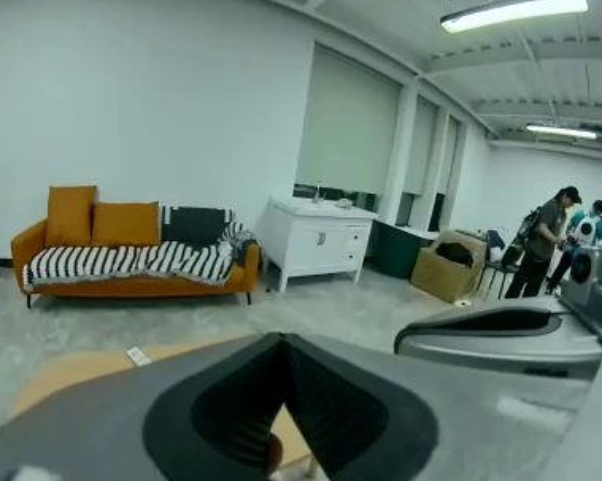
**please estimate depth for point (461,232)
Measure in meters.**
Its depth is about 3.998 m.

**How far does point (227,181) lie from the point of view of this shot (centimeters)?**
209.5 cm or so.

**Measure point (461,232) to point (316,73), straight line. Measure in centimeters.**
364.5 cm

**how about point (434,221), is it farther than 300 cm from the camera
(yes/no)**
Yes.

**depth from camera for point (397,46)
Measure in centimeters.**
231.3 cm, roughly.

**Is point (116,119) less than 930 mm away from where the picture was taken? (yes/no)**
No.

